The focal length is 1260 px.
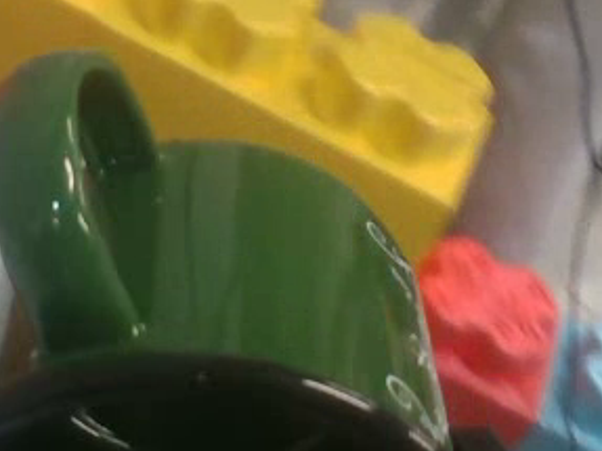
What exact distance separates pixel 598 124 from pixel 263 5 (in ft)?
1.222

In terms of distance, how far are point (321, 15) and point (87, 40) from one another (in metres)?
0.256

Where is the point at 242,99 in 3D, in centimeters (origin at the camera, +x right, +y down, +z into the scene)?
(-4.4, -9.4, 95.2)

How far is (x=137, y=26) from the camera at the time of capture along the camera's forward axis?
3.162ft

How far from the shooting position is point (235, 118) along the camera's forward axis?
37.91 inches

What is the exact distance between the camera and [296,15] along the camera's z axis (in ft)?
3.167

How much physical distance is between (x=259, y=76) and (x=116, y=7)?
0.399ft

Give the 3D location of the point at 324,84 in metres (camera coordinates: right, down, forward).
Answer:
(0.017, -0.106, 0.970)

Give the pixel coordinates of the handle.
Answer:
(74, 196)

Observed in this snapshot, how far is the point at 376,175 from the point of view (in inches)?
37.64

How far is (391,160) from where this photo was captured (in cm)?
96.4

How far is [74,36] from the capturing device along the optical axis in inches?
37.87

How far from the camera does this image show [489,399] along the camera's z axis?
1050 mm

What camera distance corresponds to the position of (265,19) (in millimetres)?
946
